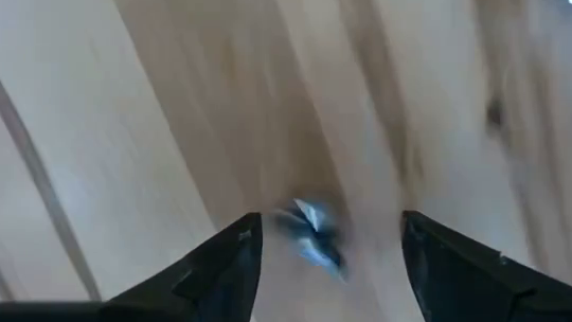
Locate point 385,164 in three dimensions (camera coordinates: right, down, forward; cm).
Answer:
(3.1, 0.1, 10.6)

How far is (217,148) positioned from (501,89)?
0.288 feet

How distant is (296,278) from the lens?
0.118 metres

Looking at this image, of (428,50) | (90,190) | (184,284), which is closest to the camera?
(184,284)

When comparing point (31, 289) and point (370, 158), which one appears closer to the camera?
point (370, 158)

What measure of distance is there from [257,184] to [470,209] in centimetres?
6.9

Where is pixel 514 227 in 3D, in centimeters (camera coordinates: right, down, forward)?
(7.4, 2.2, 10.7)

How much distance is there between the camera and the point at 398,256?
113 mm

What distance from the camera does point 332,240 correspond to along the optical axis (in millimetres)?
114

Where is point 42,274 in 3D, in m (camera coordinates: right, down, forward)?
(-0.088, 0.041, 0.127)

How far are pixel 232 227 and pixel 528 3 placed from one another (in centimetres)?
10.2

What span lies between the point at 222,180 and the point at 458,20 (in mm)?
85

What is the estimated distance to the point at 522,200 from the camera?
4.13 inches

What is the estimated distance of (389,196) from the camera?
0.109 m

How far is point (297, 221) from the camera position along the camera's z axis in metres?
0.113

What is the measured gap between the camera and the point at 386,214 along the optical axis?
0.110 metres

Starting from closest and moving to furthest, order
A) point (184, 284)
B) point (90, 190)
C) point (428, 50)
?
point (184, 284) < point (428, 50) < point (90, 190)

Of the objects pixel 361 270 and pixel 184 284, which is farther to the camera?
pixel 361 270

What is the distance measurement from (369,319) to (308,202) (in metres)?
0.049

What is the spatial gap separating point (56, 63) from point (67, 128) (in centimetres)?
2.0

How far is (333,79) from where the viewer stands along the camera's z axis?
102 millimetres

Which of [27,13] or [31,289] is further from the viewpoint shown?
[31,289]

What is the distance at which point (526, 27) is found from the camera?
3.68 inches
